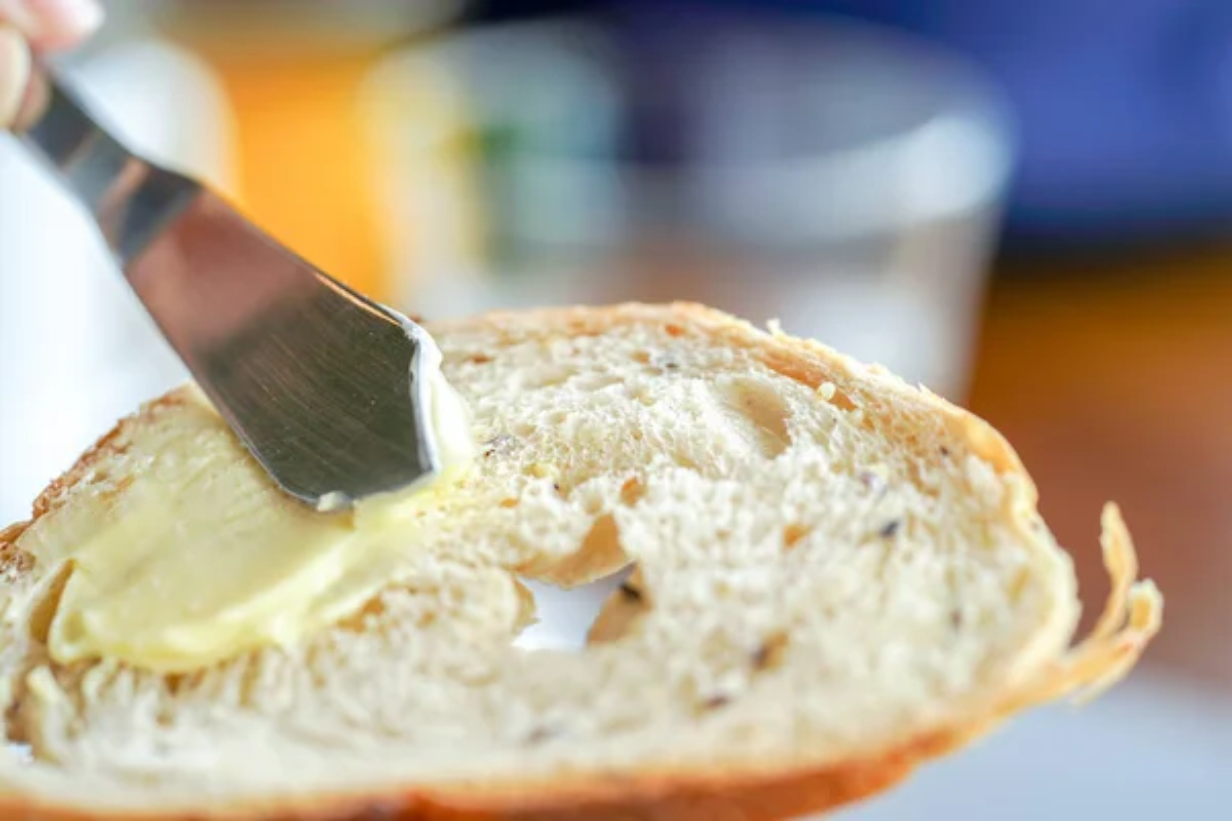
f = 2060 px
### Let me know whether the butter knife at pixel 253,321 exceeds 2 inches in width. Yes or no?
no

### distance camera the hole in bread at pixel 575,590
8.1 inches

